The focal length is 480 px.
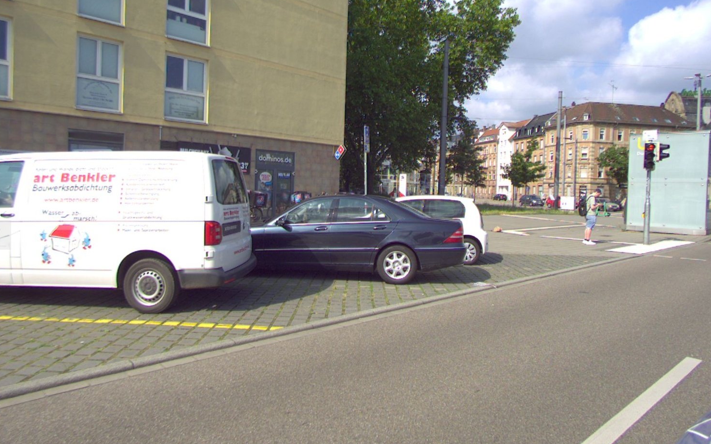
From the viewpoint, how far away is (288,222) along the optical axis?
8.20 metres

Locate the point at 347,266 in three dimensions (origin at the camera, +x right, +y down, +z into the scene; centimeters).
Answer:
(-14, 69, 791)

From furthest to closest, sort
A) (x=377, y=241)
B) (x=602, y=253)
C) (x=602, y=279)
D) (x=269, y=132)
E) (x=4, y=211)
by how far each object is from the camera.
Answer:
(x=269, y=132) > (x=602, y=253) > (x=602, y=279) > (x=377, y=241) > (x=4, y=211)

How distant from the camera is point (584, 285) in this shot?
8.42 metres

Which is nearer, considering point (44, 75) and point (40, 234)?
point (40, 234)

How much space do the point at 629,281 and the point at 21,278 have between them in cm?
940

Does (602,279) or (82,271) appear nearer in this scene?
(82,271)

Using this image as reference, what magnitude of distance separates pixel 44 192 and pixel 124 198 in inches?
39.2

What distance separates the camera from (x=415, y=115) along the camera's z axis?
3122cm

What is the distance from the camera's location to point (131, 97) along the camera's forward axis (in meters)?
14.8

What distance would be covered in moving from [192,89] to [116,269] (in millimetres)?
12572

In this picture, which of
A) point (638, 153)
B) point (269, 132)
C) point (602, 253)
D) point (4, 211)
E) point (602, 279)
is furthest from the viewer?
point (638, 153)

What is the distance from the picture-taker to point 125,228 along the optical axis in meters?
5.31

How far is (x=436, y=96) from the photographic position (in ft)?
115

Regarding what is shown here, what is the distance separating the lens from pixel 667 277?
9402 millimetres

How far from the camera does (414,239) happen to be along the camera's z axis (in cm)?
782

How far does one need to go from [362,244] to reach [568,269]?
4853mm

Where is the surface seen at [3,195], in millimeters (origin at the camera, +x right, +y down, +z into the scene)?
(-4174, -299, 5348)

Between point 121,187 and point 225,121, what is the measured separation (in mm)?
12491

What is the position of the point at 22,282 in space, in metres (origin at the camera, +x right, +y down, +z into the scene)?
(-3.88, 0.69, 5.33)

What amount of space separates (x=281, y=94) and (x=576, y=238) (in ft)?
39.9

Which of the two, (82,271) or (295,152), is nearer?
(82,271)

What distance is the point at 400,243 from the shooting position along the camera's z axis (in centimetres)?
770
